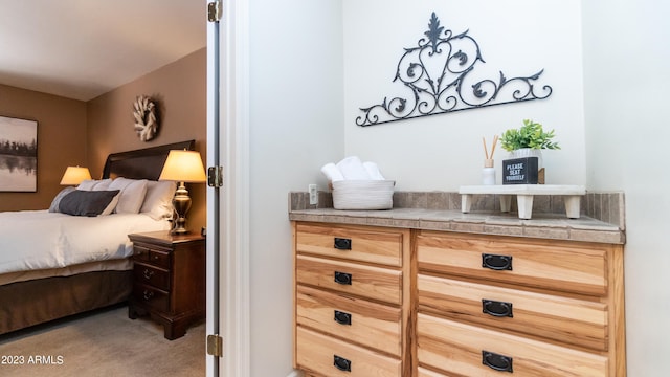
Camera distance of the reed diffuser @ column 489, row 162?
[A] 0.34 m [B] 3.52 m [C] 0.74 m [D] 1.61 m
[D]
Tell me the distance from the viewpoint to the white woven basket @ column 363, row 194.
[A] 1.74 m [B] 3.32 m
[A]
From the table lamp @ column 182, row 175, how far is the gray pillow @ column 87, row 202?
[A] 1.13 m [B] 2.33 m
[A]
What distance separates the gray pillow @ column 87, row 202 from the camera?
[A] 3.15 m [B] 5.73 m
[A]
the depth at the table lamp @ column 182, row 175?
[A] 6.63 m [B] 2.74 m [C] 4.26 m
[B]
